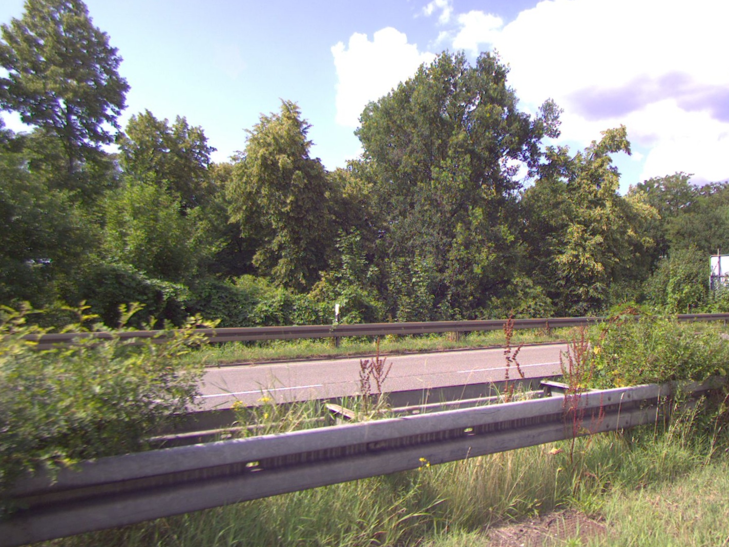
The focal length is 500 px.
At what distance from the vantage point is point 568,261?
2823cm

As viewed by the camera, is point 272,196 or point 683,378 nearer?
point 683,378

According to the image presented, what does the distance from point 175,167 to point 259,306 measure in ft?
95.8

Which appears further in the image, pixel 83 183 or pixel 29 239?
pixel 83 183

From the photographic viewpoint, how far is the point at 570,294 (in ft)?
94.4

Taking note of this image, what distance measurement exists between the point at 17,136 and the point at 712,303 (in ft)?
121

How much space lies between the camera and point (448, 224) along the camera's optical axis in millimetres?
29641

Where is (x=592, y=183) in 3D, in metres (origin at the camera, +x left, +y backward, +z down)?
(-13.65, -29.18, -5.18)

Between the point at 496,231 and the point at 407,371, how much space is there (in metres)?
19.6

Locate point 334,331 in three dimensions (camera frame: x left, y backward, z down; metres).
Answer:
(0.77, -13.56, 1.51)

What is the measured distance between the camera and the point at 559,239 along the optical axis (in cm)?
2991

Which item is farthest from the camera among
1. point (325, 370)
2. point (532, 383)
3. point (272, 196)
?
point (272, 196)

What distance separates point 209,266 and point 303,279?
8513mm

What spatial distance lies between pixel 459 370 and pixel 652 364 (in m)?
5.98

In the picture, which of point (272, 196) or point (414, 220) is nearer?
point (272, 196)

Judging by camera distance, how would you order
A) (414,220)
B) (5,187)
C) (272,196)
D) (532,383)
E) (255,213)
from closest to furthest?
(532,383)
(5,187)
(272,196)
(255,213)
(414,220)

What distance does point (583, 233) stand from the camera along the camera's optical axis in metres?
28.4

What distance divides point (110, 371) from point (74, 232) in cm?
533

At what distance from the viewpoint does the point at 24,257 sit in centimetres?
1372

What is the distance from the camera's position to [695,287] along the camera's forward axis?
2506cm

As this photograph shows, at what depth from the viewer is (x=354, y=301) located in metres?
18.3

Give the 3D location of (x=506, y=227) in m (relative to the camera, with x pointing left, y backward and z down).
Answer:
(-8.38, -29.18, -2.62)

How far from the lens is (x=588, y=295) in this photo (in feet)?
94.0
